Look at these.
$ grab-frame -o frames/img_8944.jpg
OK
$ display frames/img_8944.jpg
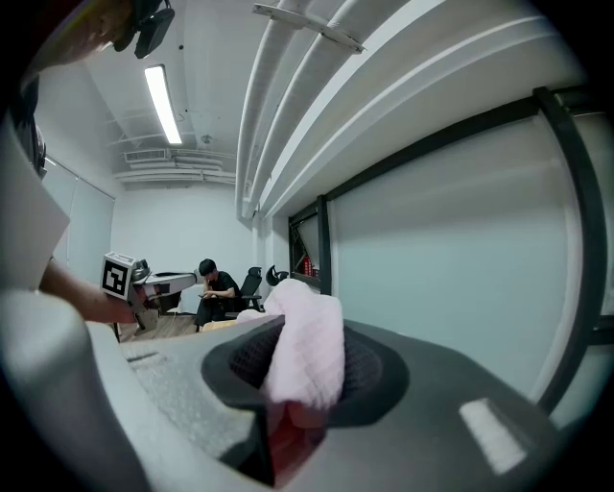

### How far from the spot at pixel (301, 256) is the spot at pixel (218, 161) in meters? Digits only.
2.48

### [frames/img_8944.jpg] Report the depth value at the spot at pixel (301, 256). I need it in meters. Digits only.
2.33

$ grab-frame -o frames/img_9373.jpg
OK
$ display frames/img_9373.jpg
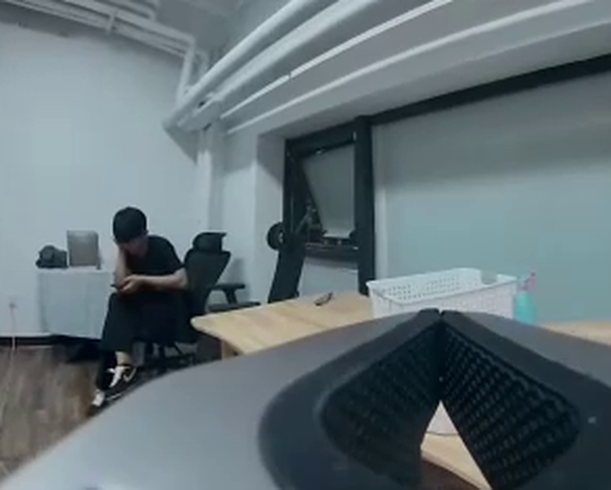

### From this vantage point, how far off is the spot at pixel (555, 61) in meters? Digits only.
0.91

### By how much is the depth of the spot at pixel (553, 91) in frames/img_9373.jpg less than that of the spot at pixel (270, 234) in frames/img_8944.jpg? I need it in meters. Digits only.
1.34

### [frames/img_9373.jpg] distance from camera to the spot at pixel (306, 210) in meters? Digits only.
2.88

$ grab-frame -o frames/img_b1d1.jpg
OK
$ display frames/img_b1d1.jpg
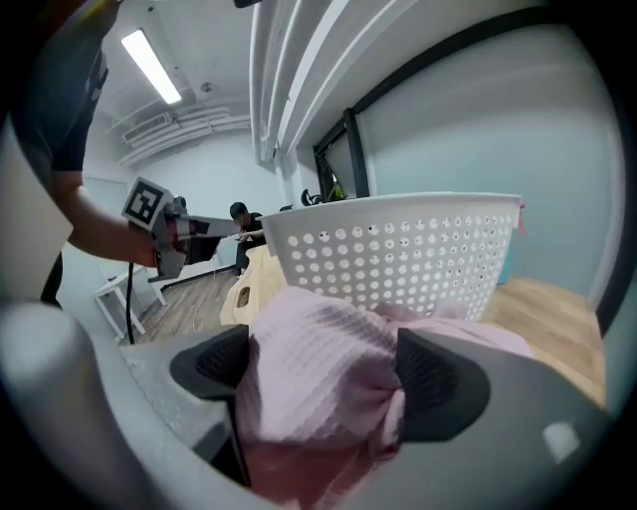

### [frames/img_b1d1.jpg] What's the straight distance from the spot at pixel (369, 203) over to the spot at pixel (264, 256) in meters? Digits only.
0.76

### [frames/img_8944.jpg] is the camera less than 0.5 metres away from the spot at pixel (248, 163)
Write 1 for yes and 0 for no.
0

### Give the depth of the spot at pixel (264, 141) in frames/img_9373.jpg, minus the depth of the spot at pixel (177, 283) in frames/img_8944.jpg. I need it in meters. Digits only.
2.45

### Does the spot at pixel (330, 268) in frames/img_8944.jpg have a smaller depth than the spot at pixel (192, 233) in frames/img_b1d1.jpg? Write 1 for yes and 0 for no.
0

